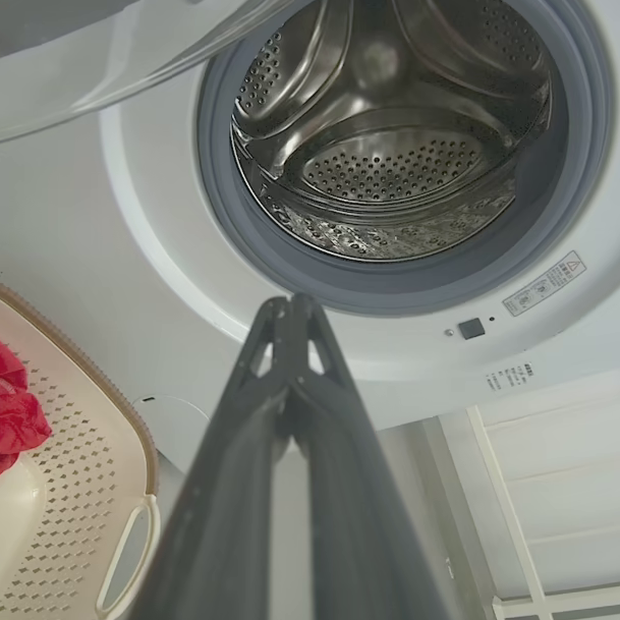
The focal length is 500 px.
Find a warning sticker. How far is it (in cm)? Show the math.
Position in the image: (567, 268)
Edge pixels: (508, 311), (580, 259)
Size in pixels = √((580 − 508)² + (311 − 259)²) = 89 px
Real size ≈ 8.2 cm
Distance = focal length × real size ÷ size in pixels = 500 × 8.2 ÷ 89 = 46.1 cm
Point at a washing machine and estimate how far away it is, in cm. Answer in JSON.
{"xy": [427, 95], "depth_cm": 76.0}
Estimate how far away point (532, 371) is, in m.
0.518
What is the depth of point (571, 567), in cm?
158.7
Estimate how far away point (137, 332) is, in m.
0.567
